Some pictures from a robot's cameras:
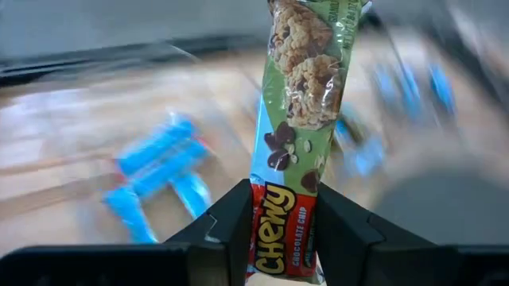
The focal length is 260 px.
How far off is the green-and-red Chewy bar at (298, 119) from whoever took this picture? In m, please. 0.086 m
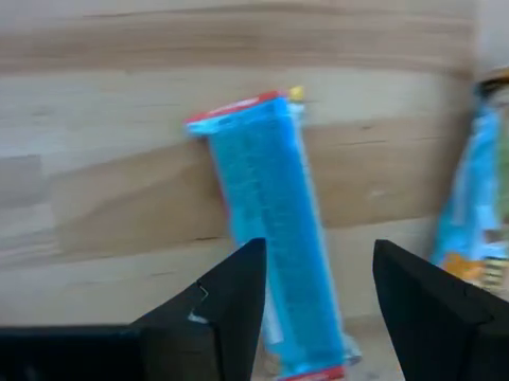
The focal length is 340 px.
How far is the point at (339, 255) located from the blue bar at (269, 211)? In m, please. 0.042 m
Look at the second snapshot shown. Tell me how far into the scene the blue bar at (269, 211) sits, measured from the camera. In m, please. 0.122 m
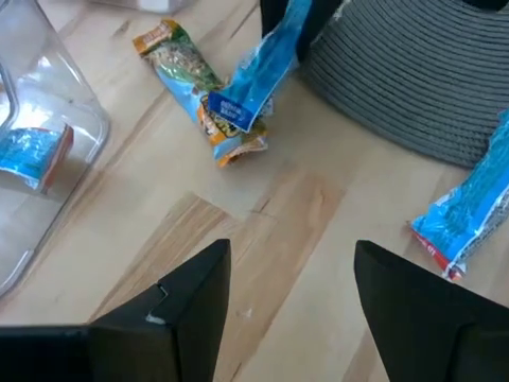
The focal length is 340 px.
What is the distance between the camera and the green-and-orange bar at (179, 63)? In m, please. 0.231 m
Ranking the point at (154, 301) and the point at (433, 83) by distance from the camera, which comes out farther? The point at (433, 83)
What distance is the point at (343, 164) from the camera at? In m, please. 0.210 m
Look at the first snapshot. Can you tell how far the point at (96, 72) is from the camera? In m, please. 0.399 m
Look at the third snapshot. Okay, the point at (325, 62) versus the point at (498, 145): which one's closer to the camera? The point at (498, 145)
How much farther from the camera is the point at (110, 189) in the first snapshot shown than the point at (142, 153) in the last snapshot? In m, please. 0.086 m
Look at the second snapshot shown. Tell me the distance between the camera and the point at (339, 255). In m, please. 0.143 m
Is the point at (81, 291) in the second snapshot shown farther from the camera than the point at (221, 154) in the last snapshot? No
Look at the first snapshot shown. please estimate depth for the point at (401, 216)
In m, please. 0.338 m
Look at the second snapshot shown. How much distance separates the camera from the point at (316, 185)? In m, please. 0.135 m
